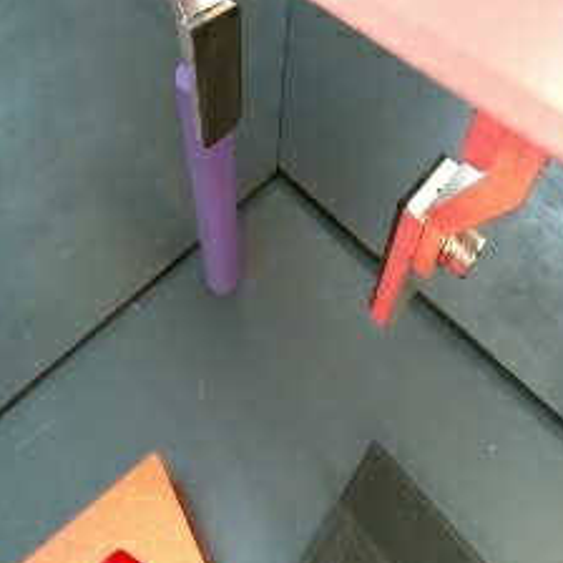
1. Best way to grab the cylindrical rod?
Grip it around its sides, keeping clear of the walls.
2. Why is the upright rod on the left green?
It isn't green, the rod is purple.
3. From this vantage point, how far off is the point at x=375, y=375?
12.3 inches
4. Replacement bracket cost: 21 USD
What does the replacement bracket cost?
The replacement bracket costs 21 USD.
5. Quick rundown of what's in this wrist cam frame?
The view looks down into the corner of a dark grey bin or enclosure. A rod stands near the corner beside a dark finger-like part, and a red bracket with a metal screw hangs on the right. An orange piece and a dark flat piece poke in from the bottom edge.
